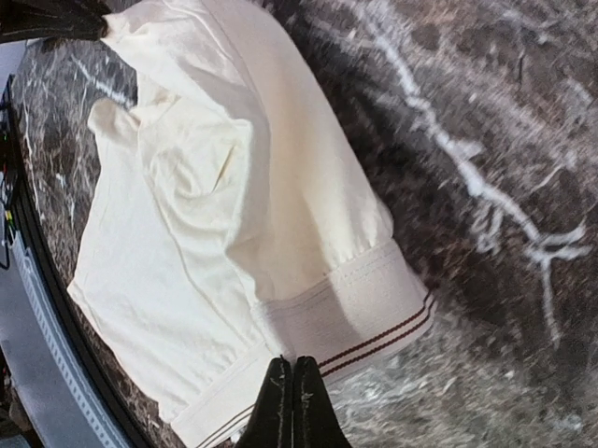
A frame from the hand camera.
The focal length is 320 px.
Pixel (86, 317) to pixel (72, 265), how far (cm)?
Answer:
5.5
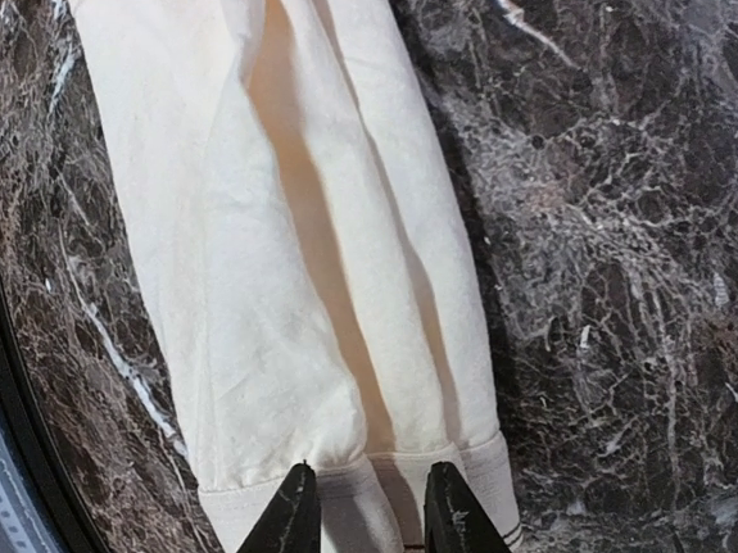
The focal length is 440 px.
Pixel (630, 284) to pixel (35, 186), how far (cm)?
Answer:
22.0
